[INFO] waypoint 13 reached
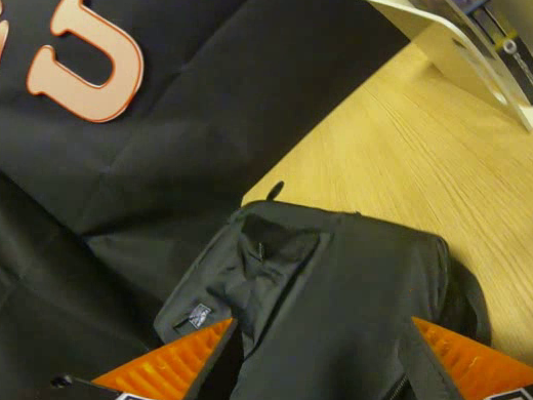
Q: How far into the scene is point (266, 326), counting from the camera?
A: 306 millimeters
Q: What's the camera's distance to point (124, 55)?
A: 604 millimeters
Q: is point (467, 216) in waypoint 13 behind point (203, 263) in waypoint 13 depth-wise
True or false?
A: false
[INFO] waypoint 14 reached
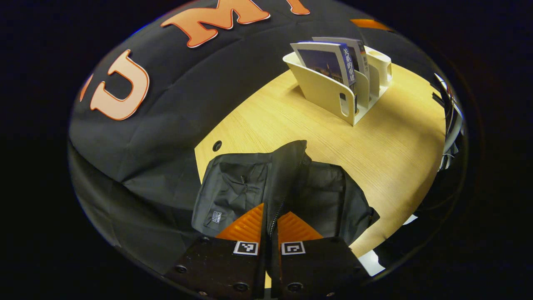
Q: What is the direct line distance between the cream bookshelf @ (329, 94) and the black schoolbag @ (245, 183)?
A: 344 millimeters
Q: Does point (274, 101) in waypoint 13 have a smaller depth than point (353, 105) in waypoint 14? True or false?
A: false
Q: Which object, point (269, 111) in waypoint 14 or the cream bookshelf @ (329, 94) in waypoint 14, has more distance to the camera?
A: point (269, 111) in waypoint 14
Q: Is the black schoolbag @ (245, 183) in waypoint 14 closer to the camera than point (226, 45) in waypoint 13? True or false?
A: true
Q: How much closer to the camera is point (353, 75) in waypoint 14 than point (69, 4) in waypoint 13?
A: 296 millimeters
